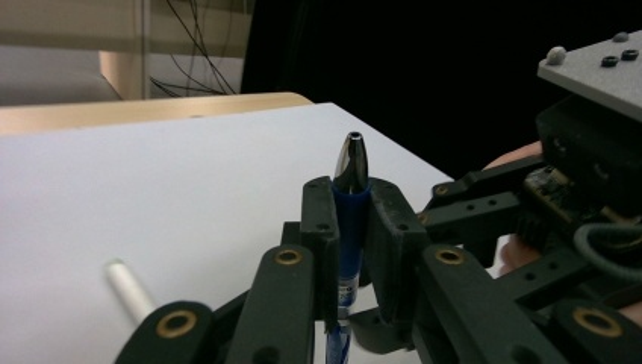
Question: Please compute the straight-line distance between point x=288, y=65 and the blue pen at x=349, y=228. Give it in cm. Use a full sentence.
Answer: Point x=288, y=65 and the blue pen at x=349, y=228 sit about 139.3 cm from each other.

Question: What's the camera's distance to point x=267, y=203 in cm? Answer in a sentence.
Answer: The distance from the camera to point x=267, y=203 comes out to 33.1 cm.

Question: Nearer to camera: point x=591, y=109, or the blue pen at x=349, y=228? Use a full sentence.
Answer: Of point x=591, y=109 and the blue pen at x=349, y=228, the camera is closer to the blue pen at x=349, y=228.

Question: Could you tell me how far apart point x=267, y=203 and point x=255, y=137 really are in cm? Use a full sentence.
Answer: The segment joining point x=267, y=203 and point x=255, y=137 has a length of 13.7 cm.

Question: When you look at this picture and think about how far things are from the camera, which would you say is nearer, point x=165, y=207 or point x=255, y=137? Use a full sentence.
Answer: Checking point x=165, y=207 against point x=255, y=137, the one with less depth is point x=165, y=207.

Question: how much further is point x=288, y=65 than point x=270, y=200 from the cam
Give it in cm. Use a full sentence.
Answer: In this image, point x=288, y=65 is behind point x=270, y=200 by roughly 106.1 cm.

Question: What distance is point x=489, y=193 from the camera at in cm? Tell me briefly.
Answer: The distance from the camera to point x=489, y=193 is 17.5 cm.

